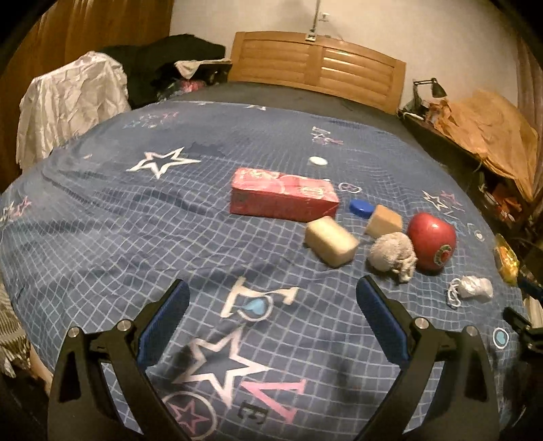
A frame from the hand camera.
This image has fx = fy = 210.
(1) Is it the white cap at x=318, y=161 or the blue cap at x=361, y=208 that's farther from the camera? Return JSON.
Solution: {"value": "white cap"}
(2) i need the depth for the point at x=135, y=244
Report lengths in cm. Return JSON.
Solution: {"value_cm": 19.6}
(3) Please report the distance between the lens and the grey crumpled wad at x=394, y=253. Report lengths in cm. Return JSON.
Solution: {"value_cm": 18.9}
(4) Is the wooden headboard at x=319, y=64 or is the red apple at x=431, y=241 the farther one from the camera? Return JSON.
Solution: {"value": "wooden headboard"}
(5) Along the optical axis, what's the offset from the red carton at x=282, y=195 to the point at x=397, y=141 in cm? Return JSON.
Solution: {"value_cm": 42.3}
